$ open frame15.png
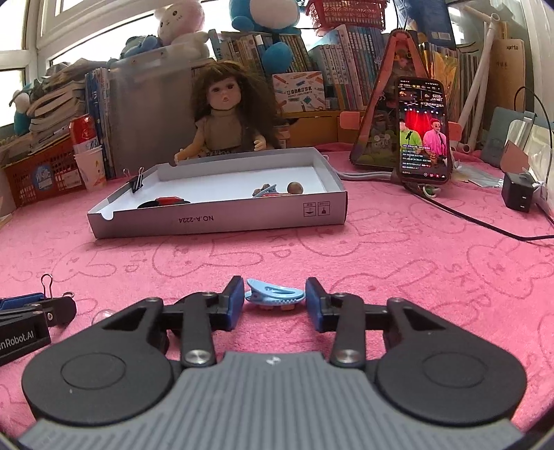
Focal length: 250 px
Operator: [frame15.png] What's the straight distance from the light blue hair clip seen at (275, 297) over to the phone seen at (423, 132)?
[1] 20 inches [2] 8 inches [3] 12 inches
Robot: [3] 12 inches
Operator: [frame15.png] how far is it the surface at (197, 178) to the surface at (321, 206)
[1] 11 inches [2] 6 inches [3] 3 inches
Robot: [1] 11 inches
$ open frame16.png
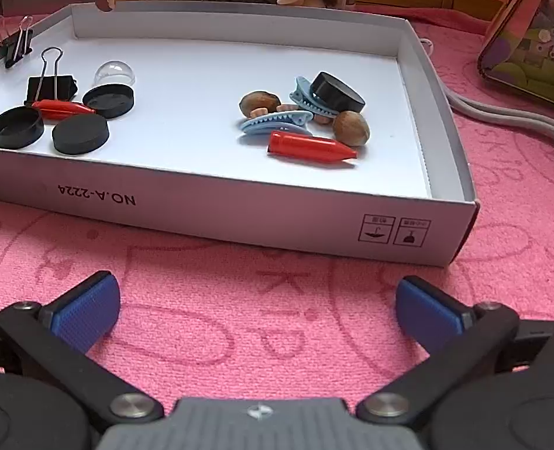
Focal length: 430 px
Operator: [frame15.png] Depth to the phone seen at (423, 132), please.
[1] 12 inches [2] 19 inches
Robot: [1] 12 inches
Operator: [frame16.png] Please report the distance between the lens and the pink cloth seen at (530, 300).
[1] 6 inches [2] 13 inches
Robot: [1] 6 inches
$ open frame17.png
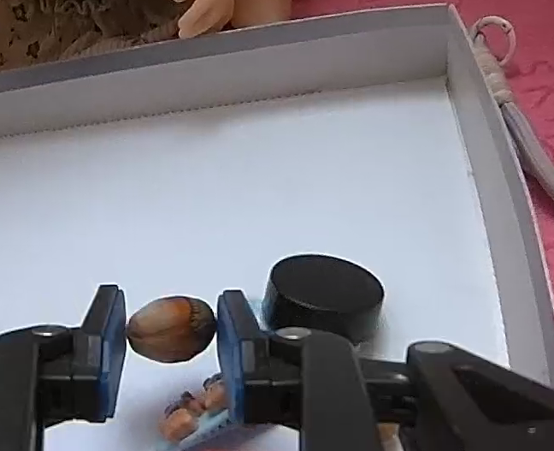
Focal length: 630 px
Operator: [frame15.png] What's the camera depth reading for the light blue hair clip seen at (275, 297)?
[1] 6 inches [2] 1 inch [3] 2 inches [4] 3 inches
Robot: [1] 6 inches
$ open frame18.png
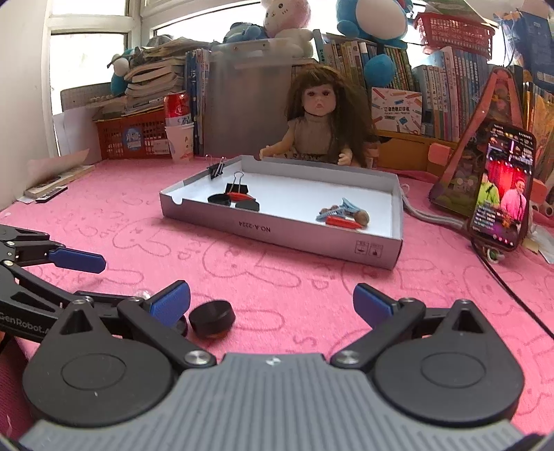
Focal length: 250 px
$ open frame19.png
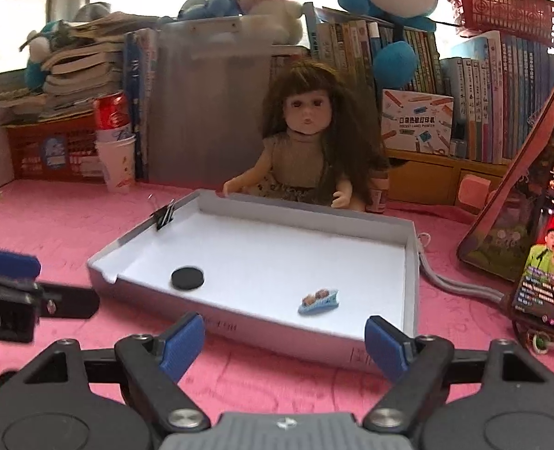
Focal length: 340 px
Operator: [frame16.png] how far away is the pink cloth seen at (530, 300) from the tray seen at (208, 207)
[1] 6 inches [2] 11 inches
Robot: [1] 6 inches
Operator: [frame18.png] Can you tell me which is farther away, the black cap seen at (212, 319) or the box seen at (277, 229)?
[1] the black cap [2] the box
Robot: [2] the box
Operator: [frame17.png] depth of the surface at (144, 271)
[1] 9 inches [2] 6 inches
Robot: [1] 9 inches
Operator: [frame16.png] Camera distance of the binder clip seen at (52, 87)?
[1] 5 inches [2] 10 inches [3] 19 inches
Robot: [2] 10 inches
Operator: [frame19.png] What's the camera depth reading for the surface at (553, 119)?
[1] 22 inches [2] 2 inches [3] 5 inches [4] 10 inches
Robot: [4] 10 inches
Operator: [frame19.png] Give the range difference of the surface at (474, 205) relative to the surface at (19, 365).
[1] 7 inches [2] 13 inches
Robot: [1] 7 inches
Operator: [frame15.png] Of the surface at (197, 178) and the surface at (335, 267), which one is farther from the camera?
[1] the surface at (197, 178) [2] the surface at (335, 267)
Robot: [1] the surface at (197, 178)
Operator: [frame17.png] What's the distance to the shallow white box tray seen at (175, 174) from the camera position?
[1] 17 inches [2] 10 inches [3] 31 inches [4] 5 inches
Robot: [2] 10 inches
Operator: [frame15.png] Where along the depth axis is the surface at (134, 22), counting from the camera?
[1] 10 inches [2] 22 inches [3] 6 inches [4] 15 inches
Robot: [2] 22 inches
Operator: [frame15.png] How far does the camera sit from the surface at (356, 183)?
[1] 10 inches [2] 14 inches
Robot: [2] 14 inches
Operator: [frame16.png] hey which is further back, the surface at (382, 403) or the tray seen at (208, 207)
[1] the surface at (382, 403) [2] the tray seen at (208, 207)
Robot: [2] the tray seen at (208, 207)
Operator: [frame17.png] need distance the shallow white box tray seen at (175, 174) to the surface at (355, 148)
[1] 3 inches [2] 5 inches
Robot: [1] 3 inches
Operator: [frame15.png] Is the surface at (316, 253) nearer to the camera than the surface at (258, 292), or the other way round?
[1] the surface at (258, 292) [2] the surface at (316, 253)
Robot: [1] the surface at (258, 292)
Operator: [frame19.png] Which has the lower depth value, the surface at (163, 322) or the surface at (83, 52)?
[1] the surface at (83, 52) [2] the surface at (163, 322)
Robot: [2] the surface at (163, 322)
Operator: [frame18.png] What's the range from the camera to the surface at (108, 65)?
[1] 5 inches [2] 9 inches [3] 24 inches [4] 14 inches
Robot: [3] 24 inches
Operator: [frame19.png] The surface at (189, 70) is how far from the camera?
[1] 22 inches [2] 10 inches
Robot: [1] 22 inches
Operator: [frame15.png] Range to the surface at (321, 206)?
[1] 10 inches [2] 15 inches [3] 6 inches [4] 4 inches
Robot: [1] 10 inches
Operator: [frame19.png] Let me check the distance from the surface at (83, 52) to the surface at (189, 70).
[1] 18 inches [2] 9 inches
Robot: [2] 9 inches
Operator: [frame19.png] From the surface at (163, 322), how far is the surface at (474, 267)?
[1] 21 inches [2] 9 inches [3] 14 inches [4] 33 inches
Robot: [3] 14 inches
